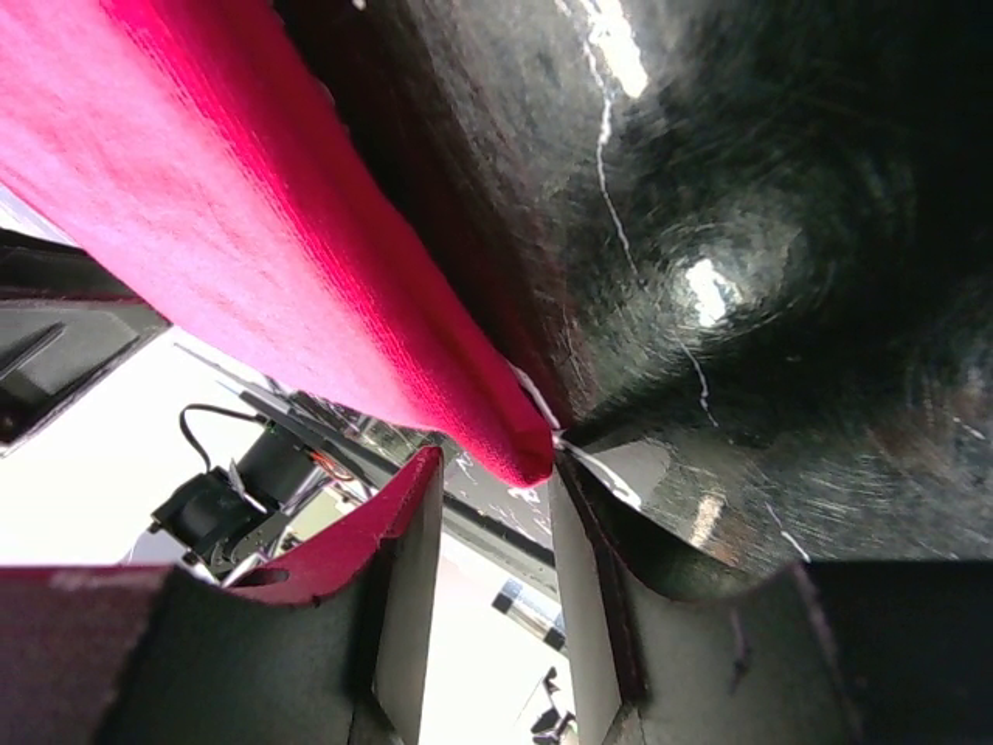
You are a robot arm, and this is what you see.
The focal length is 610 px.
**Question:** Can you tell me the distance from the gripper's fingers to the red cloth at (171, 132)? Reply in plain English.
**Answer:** From the end effector fingertips to the red cloth at (171, 132) it is 99 mm.

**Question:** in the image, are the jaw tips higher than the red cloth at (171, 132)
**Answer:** No.

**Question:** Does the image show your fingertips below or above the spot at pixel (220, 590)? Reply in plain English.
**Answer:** In the image, the fingertips are above the spot at pixel (220, 590).

